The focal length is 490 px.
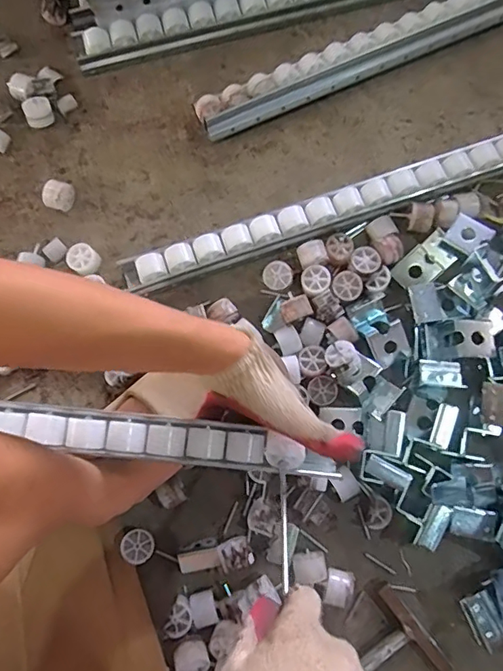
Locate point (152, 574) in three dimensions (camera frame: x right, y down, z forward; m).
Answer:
(-0.108, 0.263, 0.543)

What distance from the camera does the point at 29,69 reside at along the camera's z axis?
68.4 centimetres

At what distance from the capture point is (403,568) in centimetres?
54.2

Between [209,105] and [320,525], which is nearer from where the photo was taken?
[320,525]

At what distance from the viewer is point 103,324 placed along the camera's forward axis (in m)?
0.321

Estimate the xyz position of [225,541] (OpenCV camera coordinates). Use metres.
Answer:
(-0.029, 0.227, 0.545)

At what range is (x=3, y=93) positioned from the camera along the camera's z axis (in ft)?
2.214

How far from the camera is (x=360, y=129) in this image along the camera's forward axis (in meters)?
0.658

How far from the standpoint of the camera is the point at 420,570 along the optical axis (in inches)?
21.34

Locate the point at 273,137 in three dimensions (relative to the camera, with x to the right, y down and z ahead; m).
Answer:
(0.029, -0.264, 0.659)

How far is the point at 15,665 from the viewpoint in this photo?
502mm

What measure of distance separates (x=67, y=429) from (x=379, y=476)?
31.9cm

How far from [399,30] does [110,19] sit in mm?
373

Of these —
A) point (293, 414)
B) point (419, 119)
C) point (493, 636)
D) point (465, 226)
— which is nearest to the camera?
point (293, 414)

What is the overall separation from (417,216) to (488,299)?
0.130 meters

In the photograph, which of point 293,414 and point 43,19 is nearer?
point 293,414

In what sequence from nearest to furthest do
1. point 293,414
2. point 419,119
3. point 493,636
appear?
point 293,414, point 493,636, point 419,119

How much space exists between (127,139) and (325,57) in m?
0.280

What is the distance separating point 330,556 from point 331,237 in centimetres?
36.9

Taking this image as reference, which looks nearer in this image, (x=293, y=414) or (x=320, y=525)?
(x=293, y=414)

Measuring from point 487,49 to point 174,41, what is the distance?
1.409 feet

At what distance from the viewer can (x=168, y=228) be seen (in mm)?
638

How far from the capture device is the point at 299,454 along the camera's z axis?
0.437 metres
